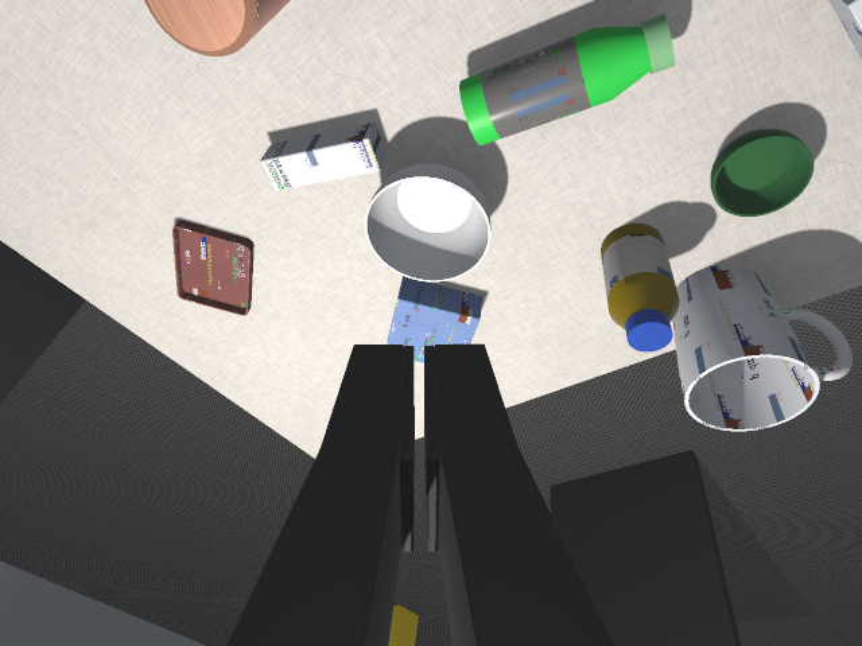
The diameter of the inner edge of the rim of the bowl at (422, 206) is 0.091 meters.
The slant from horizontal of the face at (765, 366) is 86°.
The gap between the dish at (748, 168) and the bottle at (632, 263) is 0.050 meters.
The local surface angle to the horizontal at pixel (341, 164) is 0°.
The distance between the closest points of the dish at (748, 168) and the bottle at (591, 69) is 0.074 meters.
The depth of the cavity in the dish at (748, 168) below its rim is 0.022 meters.
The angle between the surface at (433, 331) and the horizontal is 0°.
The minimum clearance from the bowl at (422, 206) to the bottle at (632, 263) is 0.096 meters.
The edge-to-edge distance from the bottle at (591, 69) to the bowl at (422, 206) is 0.026 meters.
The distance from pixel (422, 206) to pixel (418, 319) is 0.107 meters.
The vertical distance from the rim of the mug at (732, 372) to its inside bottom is 0.100 meters.
